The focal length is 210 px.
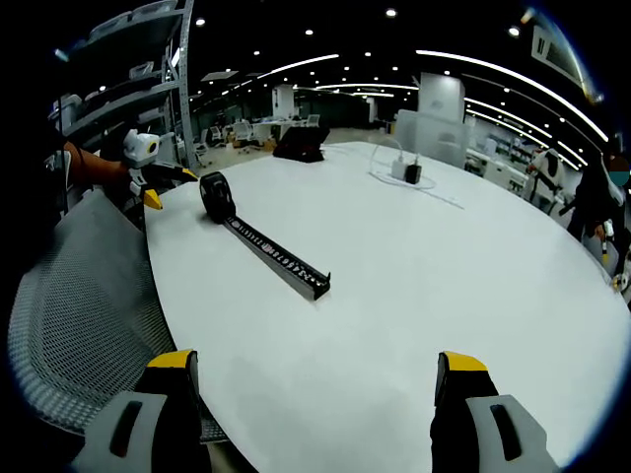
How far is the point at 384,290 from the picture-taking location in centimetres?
22.4

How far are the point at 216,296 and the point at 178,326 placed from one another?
0.06 metres

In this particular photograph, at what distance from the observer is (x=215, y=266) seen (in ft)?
0.84

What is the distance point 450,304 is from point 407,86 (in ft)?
20.52

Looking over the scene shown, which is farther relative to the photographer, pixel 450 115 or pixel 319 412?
pixel 450 115

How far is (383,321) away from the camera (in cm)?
19.1

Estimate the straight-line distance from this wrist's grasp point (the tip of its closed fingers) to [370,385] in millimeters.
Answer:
64

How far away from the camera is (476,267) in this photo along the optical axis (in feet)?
0.81

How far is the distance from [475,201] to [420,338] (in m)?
0.50

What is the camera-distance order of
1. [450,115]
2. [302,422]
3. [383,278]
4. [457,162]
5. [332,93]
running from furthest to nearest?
1. [332,93]
2. [450,115]
3. [457,162]
4. [383,278]
5. [302,422]

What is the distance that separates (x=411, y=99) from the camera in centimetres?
410.5

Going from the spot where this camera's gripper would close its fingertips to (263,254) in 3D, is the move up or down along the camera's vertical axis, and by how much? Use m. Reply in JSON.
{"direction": "up", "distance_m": 0.056}

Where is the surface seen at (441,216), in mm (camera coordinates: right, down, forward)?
(251, -70, 368)

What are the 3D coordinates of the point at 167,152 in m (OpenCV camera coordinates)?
(-0.928, -0.609, 0.936)

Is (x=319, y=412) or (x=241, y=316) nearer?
(x=319, y=412)

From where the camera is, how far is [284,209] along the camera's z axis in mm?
375

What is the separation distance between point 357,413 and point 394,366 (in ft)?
0.18

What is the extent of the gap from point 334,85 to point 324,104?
72.8 centimetres

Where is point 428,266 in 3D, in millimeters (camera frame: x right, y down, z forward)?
(150, 21, 253)

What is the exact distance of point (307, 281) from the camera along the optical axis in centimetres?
22.0

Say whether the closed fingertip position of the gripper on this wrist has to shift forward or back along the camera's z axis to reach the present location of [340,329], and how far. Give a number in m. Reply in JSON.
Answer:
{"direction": "forward", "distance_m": 0.061}

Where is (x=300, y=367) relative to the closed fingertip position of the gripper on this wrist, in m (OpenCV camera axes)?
(-0.019, 0.036, 0.031)

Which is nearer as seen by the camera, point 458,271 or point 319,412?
point 319,412

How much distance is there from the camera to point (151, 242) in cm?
30.6

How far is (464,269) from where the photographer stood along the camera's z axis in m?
0.25

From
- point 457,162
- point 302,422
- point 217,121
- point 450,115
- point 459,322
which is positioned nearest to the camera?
point 302,422

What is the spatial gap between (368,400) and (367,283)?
13.1 cm
